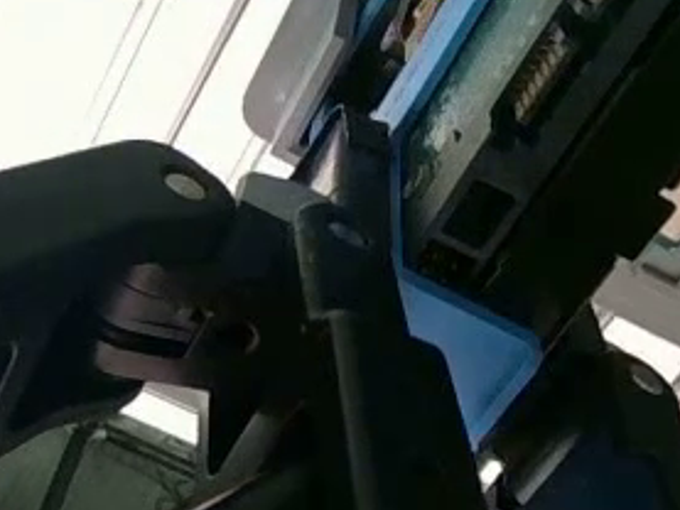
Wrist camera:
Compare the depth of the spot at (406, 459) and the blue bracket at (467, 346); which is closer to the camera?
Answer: spot at (406, 459)
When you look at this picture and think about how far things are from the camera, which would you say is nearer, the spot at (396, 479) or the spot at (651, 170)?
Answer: spot at (396, 479)
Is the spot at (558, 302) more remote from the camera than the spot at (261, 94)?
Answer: no
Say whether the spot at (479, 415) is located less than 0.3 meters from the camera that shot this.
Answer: yes
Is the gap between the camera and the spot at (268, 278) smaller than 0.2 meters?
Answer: yes
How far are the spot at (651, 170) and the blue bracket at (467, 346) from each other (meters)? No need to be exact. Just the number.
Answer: 0.03
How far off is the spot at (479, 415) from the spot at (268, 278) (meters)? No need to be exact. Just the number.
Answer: 0.03
